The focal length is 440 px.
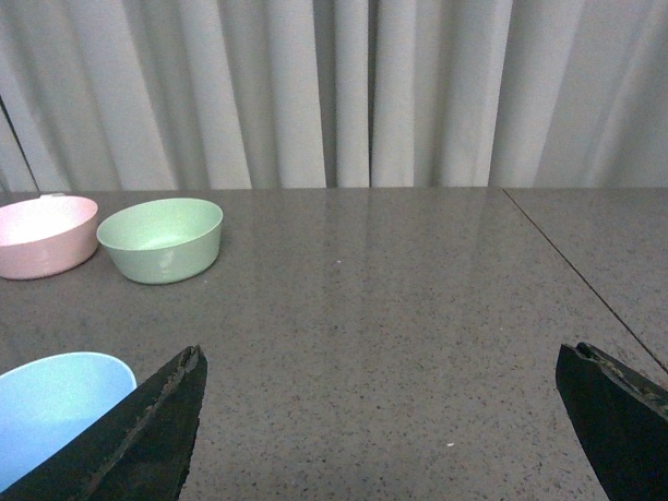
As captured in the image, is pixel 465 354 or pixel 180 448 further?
pixel 465 354

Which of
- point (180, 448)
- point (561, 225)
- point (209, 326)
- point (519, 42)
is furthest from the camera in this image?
point (519, 42)

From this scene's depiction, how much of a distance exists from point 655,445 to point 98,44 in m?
0.665

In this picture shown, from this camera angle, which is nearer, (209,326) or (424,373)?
(424,373)

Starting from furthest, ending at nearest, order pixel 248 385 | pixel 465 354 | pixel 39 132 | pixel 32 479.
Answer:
1. pixel 39 132
2. pixel 465 354
3. pixel 248 385
4. pixel 32 479

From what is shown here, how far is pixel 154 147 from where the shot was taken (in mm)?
631

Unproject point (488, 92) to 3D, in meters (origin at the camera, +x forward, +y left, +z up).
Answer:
(0.572, -0.203, 0.208)

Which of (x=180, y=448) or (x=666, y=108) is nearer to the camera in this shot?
(x=180, y=448)

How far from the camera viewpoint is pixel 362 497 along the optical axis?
23.1 cm

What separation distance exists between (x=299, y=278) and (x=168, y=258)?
12.1 cm

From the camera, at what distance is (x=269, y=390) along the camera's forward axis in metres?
0.298

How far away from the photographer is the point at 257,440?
26.2 centimetres

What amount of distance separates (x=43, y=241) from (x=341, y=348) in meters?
0.299

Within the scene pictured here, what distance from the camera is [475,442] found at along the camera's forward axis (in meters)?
0.259

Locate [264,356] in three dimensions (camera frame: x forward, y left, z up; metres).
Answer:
(0.327, 0.052, -0.080)

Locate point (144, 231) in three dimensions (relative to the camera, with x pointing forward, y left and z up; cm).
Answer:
(47.6, 20.8, 2.0)

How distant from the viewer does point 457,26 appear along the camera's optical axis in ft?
1.818

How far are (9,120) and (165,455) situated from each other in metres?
0.726

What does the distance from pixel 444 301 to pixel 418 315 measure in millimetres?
33

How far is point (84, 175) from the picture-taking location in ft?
2.174

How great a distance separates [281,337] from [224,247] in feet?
0.565

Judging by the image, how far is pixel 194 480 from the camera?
24.0 centimetres

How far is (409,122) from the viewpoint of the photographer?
23.96 inches
